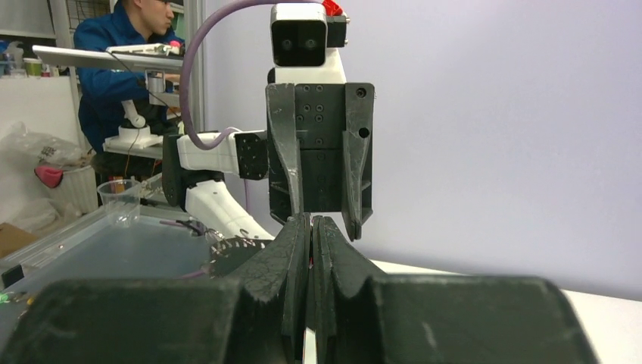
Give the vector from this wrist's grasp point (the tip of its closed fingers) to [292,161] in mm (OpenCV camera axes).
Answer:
(-14, -32, 68)

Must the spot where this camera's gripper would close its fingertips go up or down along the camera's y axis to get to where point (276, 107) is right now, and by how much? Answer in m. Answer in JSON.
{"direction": "up", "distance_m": 0.072}

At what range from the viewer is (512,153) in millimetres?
630

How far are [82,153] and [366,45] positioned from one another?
2417mm

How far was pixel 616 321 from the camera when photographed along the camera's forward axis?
0.609m

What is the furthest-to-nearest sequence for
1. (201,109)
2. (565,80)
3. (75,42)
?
(75,42), (201,109), (565,80)

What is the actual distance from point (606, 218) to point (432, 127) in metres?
0.392

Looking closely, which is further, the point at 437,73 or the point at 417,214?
the point at 417,214

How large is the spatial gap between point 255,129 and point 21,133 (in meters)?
2.289

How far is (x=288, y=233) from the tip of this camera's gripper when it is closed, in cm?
3.3

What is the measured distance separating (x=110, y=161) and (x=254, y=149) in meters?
1.231

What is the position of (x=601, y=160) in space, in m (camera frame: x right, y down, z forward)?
(0.530, -0.039, 0.608)

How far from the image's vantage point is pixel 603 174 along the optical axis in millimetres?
616

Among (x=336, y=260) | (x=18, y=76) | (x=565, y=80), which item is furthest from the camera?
(x=18, y=76)

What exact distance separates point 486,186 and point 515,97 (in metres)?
0.176

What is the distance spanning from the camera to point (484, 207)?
2.213ft

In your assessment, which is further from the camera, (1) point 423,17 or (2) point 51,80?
(2) point 51,80

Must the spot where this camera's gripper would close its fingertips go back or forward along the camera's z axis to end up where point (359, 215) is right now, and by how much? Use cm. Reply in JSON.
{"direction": "forward", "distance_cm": 4.1}

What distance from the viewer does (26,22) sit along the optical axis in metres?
2.255

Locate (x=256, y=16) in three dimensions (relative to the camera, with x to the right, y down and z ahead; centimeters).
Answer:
(-11.9, -31.6, 62.6)

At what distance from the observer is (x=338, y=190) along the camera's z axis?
0.262 meters

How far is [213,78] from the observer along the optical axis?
67.9cm

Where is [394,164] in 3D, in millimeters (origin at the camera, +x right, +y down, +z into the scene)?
(154, -34, 673)

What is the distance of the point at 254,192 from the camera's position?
0.755 m

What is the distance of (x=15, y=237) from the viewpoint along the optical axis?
74.11 inches

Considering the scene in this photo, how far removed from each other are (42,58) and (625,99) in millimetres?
1114

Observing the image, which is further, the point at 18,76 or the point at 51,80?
the point at 51,80
